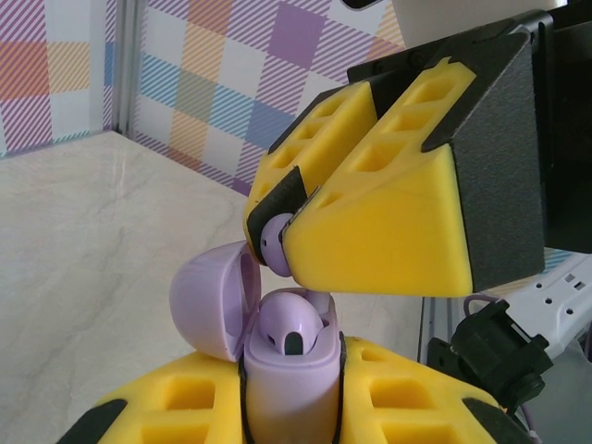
the purple case at (x=289, y=375) z-depth:
6.5 centimeters.
pixel (x=523, y=161) depth from viewpoint:
7.8 centimeters.
point-to-point distance pixel (x=101, y=178)–the purple case at (x=289, y=375):
64.8 centimeters.
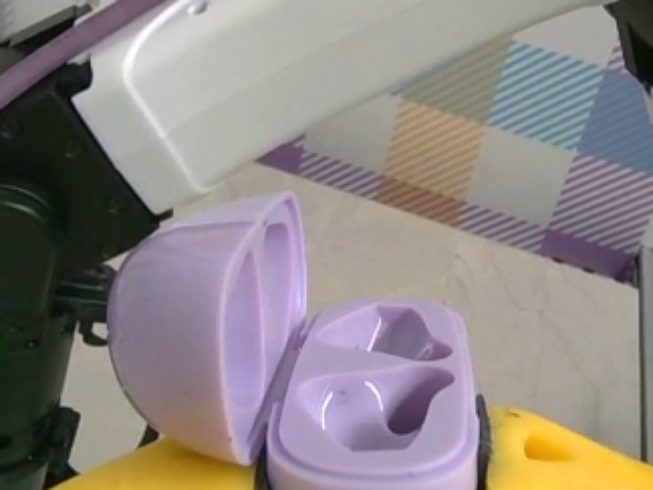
the case at (x=361, y=430) z-depth:
8.3 centimeters.
pixel (x=222, y=124) depth from viewpoint:
23.4 centimeters.
point-to-point distance the case at (x=361, y=430)–pixel (x=260, y=303):
1.7 centimeters.
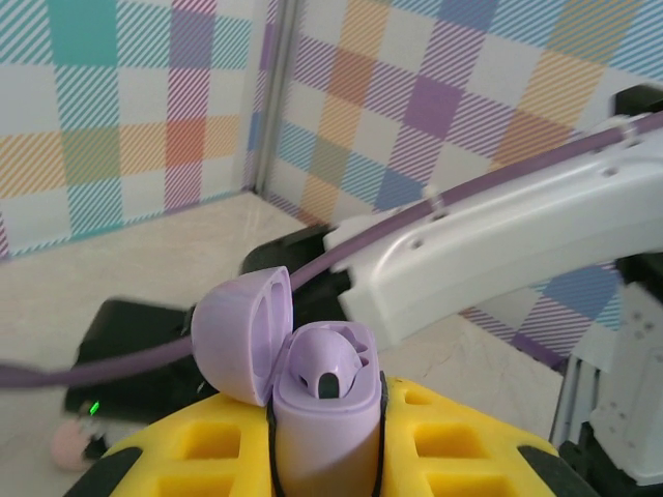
the case lid at (x=241, y=333) z-depth:
6.8 centimeters.
the lilac charging case at (x=324, y=425) depth from viewpoint:
6.6 centimeters.
point-to-point distance the lilac charging case at (x=324, y=425)–the case lid at (x=241, y=333):
2.0 centimeters.
